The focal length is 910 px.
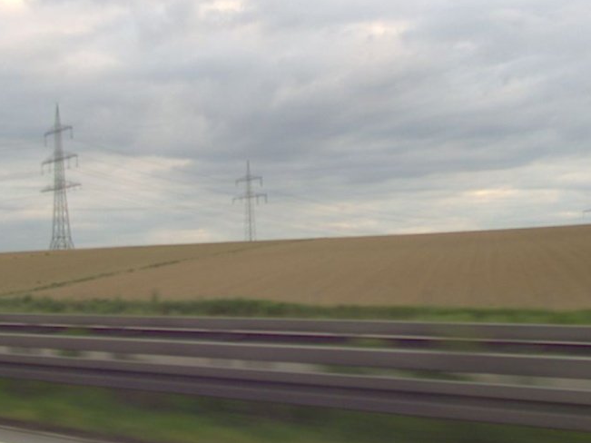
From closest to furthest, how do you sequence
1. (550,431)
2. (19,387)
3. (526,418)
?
1. (526,418)
2. (550,431)
3. (19,387)

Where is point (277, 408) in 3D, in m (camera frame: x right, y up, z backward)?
(-0.20, -1.89, -9.37)

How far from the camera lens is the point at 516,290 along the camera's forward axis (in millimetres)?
54728

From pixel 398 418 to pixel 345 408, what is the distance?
21.2 inches

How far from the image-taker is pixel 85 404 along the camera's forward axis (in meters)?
10.3

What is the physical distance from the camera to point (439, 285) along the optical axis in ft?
203

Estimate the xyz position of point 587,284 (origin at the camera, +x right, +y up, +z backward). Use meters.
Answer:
(17.01, -3.68, -54.94)

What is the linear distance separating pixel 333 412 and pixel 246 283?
68429 mm

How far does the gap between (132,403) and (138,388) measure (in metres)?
0.81

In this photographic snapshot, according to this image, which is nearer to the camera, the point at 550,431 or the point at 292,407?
the point at 550,431

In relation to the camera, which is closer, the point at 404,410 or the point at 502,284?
the point at 404,410

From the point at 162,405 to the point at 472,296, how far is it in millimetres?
45124

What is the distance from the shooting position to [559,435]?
7.48 metres

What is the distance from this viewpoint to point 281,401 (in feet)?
27.7

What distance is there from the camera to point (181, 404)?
9.54 m

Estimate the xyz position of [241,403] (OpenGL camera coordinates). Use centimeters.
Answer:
(-59, -189, -955)

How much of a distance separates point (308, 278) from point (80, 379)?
68591 mm

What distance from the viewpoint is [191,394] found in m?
9.12

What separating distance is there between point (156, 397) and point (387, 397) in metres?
3.32

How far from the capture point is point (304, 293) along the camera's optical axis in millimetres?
62958

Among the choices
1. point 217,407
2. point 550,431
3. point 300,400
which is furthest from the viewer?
point 217,407

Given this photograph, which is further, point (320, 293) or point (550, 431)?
point (320, 293)

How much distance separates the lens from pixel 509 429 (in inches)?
307
